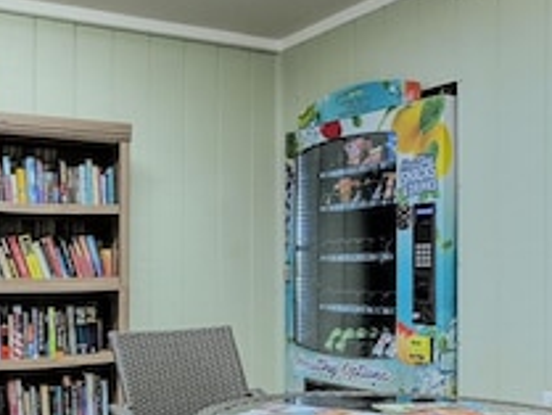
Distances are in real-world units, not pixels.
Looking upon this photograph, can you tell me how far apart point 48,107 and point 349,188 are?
1614 millimetres

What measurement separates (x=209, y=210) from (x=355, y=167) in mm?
869

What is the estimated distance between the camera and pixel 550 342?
3.08m

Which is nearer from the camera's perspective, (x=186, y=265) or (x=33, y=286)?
(x=33, y=286)

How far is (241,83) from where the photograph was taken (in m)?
4.38

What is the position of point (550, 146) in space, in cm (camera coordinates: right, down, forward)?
(104, -22, 313)

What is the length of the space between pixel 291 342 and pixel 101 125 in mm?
1686

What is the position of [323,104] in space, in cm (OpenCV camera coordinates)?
(22, -55, 412)

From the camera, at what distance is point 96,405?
3.42m

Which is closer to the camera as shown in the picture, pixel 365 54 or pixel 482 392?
pixel 482 392

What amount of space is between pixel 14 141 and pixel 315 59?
1760mm

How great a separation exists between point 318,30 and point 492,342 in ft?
6.43

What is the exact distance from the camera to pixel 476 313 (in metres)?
3.36

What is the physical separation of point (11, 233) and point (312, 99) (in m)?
1.85

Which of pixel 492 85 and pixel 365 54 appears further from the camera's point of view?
pixel 365 54

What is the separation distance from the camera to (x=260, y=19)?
412cm

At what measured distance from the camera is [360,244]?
12.4 feet

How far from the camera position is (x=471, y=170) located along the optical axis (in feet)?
11.2

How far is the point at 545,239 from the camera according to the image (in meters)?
3.12

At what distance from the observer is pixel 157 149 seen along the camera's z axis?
4.02 m

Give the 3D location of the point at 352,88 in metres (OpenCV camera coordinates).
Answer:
(0.36, -0.60, 3.95)
